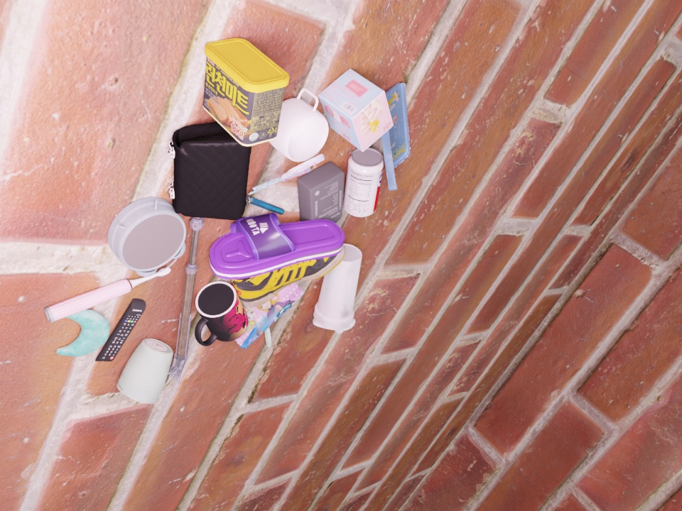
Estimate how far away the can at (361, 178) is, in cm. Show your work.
Edge pixels: (369, 147), (360, 217)
Actual size parallel to the image plane ≈ 14.3 cm
Size in pixels = √((369 − 360)² + (217 − 147)²) = 71 px
Focal length ≈ 650 px
Depth = focal length × actual size / size in pixels = 650 × 14.3 / 71 = 130.9 cm
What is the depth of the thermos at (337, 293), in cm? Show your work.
Edge pixels: (346, 243), (336, 332)
Actual size parallel to the image plane ≈ 20.9 cm
Size in pixels = √((346 − 336)² + (332 − 243)²) = 90 px
Depth = focal length × actual size / size in pixels = 650 × 20.9 / 90 = 150.9 cm
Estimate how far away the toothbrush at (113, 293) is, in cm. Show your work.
Edge pixels: (46, 316), (171, 269)
Actual size parallel to the image plane ≈ 22.6 cm
Size in pixels = √((171 − 46)² + (316 − 269)²) = 134 px
Depth = focal length × actual size / size in pixels = 650 × 22.6 / 134 = 109.6 cm
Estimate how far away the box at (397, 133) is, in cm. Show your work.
Edge pixels: (389, 88), (397, 188)
Actual size parallel to the image plane ≈ 20.0 cm
Size in pixels = √((397 − 389)² + (188 − 88)²) = 100 px
Depth = focal length × actual size / size in pixels = 650 × 20.0 / 100 = 130.0 cm
